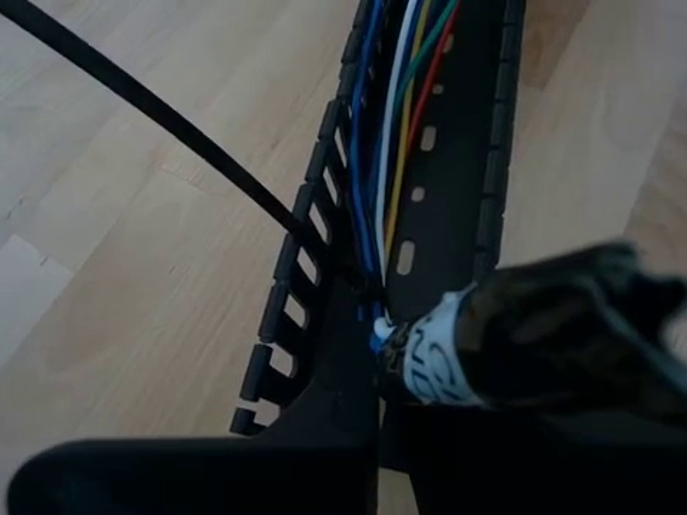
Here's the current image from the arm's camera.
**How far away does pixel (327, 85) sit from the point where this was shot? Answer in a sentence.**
I'd say 19.6 cm.

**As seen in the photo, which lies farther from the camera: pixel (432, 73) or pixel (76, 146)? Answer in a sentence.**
The more distant is pixel (76, 146).

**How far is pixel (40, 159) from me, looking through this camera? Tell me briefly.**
Maybe 21.1 cm.

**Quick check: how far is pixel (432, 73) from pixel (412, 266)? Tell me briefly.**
7.6 cm

